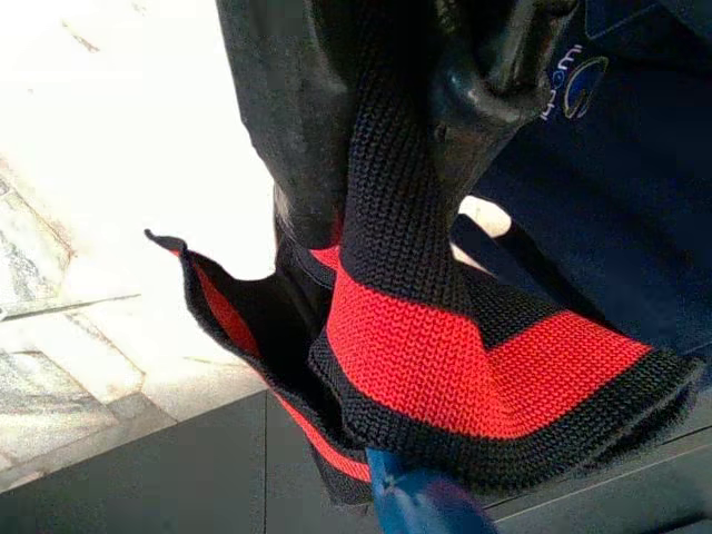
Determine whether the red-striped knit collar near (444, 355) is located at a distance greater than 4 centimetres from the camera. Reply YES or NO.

YES

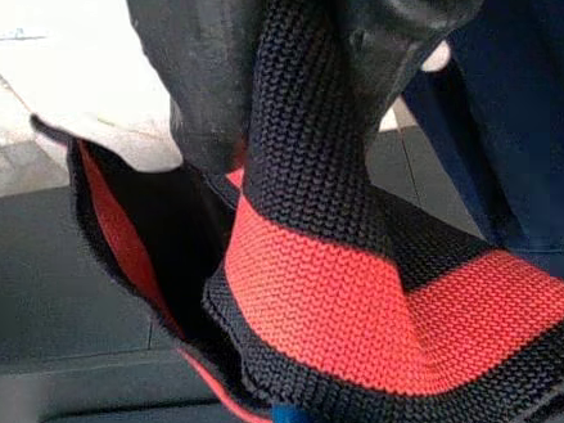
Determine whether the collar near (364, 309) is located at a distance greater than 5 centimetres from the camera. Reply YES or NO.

YES

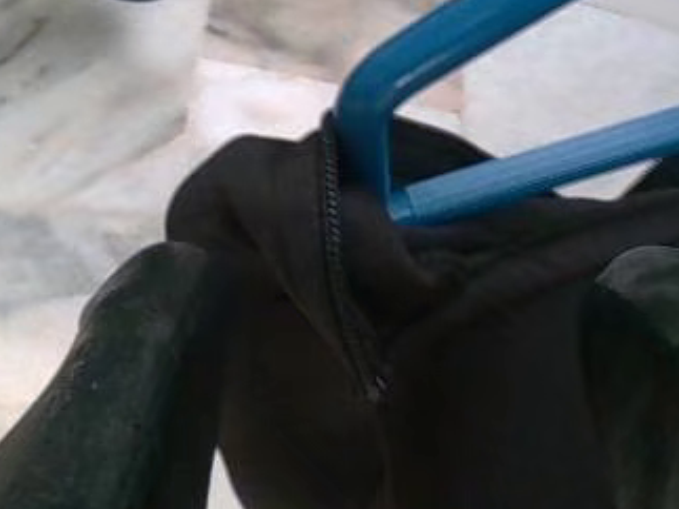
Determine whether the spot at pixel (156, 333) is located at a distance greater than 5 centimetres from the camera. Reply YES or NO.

YES

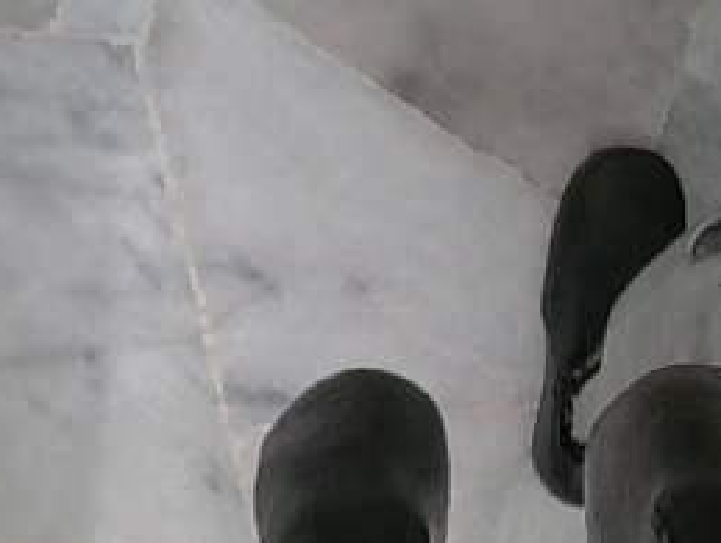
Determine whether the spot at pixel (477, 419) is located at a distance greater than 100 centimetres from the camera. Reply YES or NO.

NO

